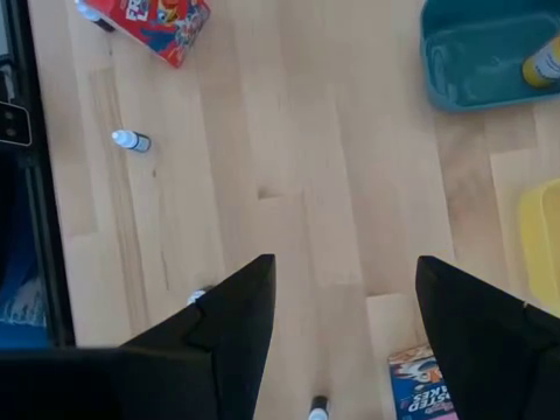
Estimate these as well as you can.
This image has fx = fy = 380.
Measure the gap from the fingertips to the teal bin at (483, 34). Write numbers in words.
thirty-six centimetres

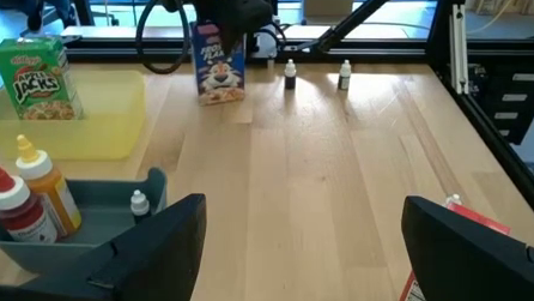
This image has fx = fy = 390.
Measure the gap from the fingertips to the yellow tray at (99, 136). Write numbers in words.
forty-five centimetres

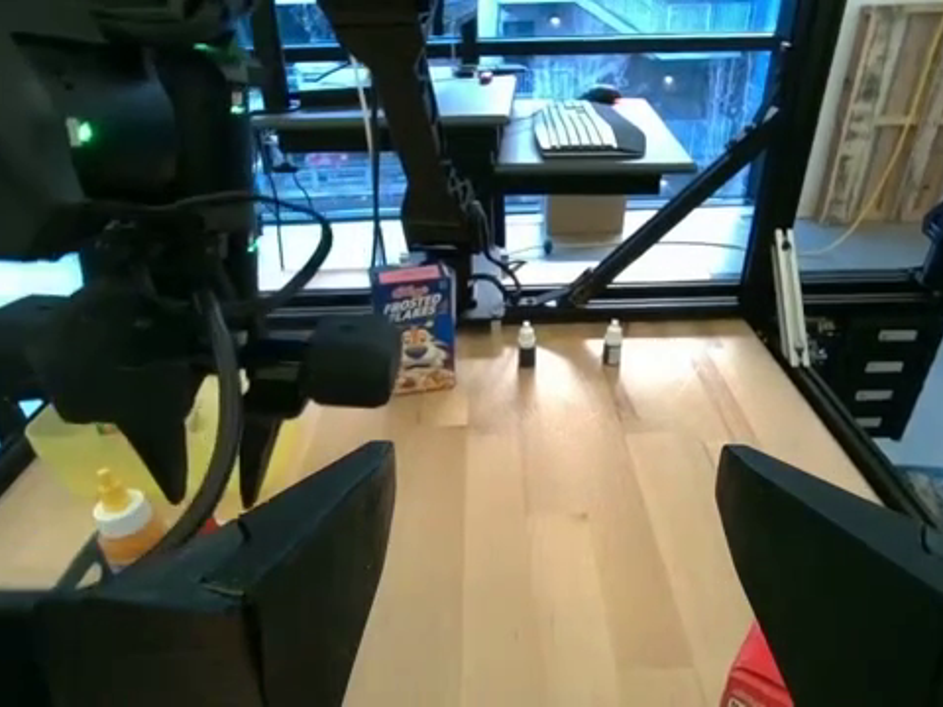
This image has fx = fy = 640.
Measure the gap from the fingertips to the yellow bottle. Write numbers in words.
thirty-five centimetres

